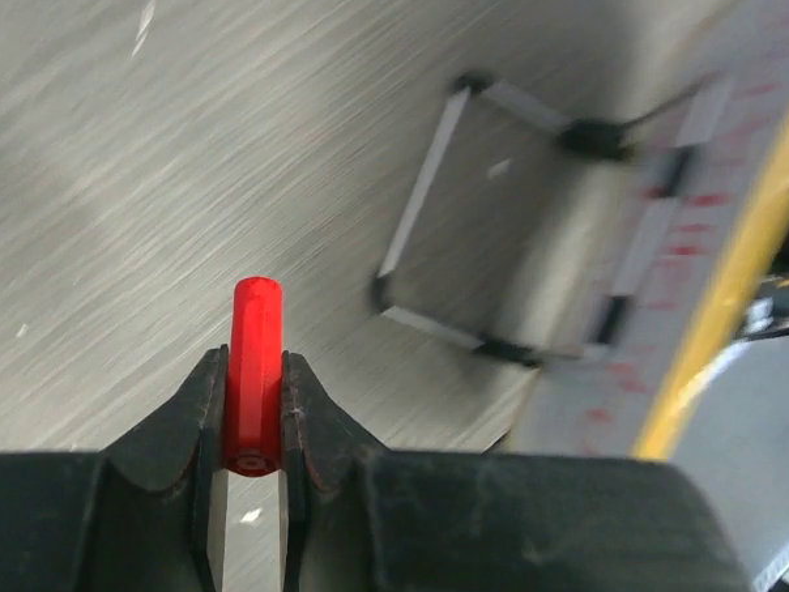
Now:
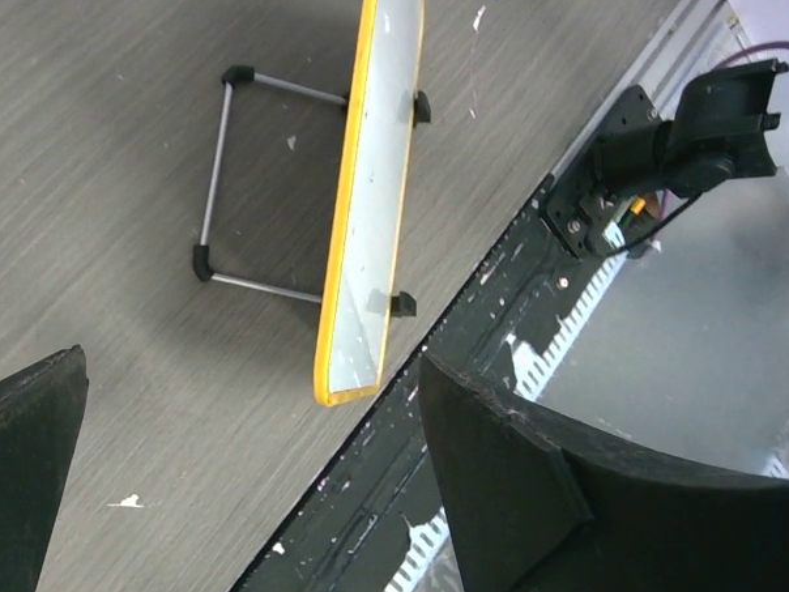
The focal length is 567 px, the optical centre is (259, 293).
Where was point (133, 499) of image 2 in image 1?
[254, 515]
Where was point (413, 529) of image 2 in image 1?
hidden
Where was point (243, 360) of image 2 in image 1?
[387, 393]
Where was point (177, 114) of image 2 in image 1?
[395, 118]
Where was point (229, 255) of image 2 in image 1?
[404, 286]
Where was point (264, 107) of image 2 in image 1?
[484, 123]
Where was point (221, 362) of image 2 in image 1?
[367, 394]
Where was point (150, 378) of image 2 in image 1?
hidden
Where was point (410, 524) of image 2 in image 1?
hidden
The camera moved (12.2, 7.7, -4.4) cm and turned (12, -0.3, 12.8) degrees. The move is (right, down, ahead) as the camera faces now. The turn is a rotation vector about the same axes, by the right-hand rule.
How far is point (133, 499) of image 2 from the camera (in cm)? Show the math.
In image 1: (254, 515)
Lens distortion: small
With the camera's turn undone = (254, 515) rotated by (-12, 0.3, -12.8) degrees = (326, 660)
Parallax in x = 326 - 133 = 193 px
Pixels from centre = 326 - 259 = 67 px
Depth = (focal length · move right - pixels from centre · move ahead) / parallax = (567 · 12.2 - 67 · (-4.4)) / 193 = (6917.4 - (-294.8)) / 193 = 7212.2 / 193 = 37.4 cm
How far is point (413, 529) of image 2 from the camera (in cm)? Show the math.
In image 1: hidden, so can't triangulate
Estimated depth ≈ 45.7 cm
